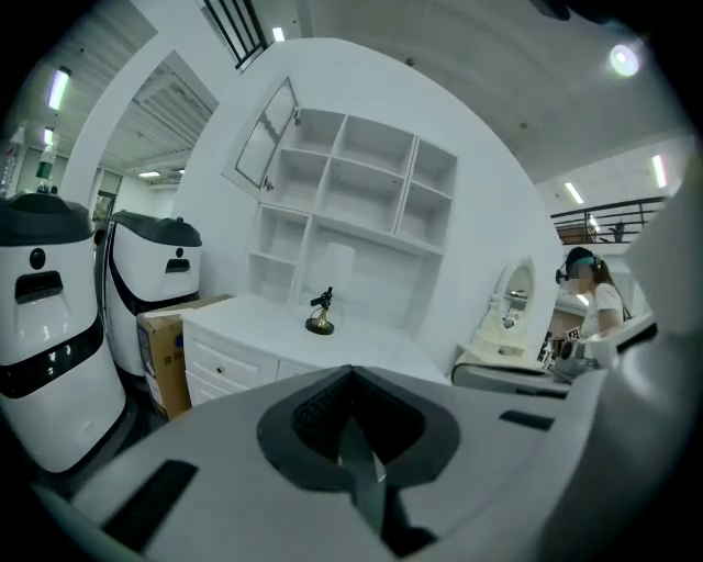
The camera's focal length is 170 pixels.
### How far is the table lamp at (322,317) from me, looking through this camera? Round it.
~0.69m

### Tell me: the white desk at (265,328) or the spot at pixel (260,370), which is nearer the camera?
the spot at pixel (260,370)

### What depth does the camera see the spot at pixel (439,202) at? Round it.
~0.81m

